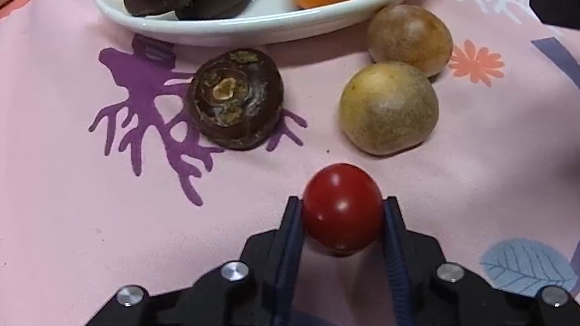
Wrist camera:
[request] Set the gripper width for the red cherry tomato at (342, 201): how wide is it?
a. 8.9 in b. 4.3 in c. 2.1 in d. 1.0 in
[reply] d
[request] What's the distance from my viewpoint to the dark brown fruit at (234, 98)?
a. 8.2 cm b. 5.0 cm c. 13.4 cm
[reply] c
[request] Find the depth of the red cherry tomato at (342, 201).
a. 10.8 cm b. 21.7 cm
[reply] a
